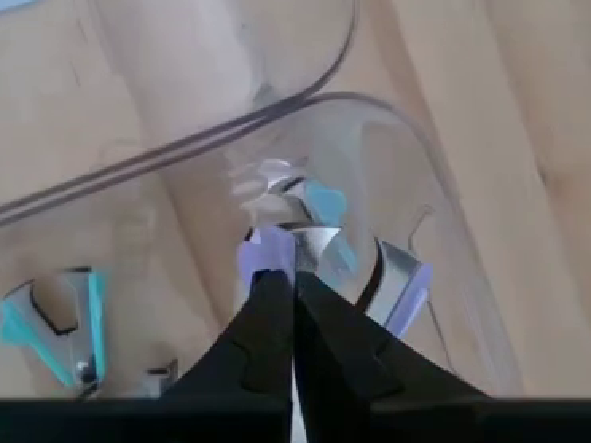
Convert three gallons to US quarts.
12 quarts

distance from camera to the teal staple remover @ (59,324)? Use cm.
23.9 cm

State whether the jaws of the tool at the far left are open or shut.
Its jaws are open.

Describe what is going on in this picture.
A dark gripper reaches down into a clear plastic container holding several metal staple removers with teal or purple grips. Another clear container sits next to it, and both rest on a light wooden surface.

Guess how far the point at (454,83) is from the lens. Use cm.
27.3 cm

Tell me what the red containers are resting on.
They're clear, not red, and rest on wood.

